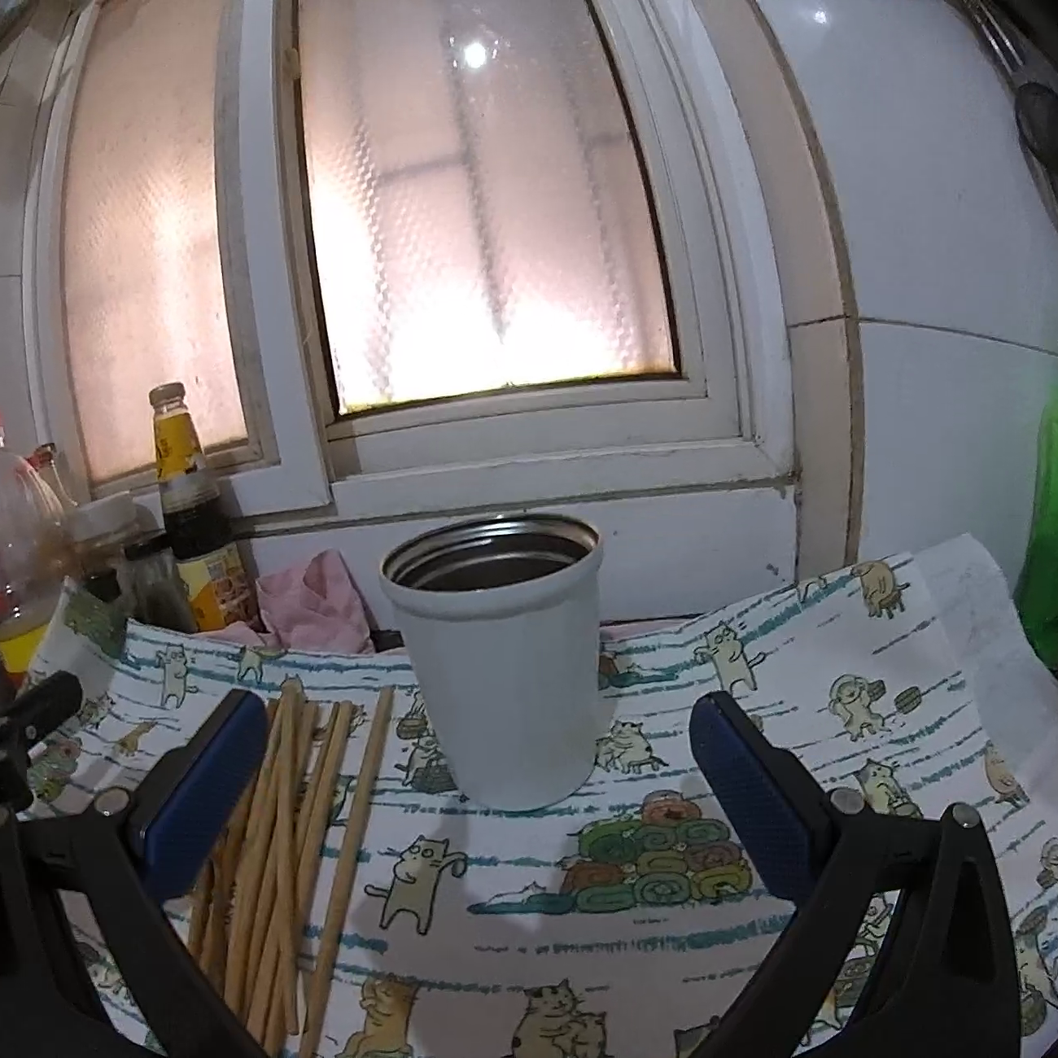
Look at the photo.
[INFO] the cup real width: 2.9 in.
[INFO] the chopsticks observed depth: 7.8 in.
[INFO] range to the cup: 6.8 in.
